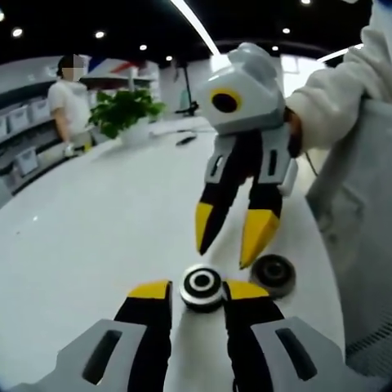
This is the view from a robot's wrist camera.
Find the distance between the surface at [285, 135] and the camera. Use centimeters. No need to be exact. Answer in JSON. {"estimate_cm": 14}
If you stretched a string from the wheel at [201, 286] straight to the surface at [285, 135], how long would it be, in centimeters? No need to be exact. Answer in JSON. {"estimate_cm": 15}
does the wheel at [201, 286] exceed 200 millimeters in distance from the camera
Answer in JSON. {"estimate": false}
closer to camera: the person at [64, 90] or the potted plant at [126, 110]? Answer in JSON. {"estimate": "potted plant"}
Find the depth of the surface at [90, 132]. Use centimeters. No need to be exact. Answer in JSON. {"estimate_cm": 112}
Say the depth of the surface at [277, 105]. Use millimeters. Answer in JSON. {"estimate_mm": 124}
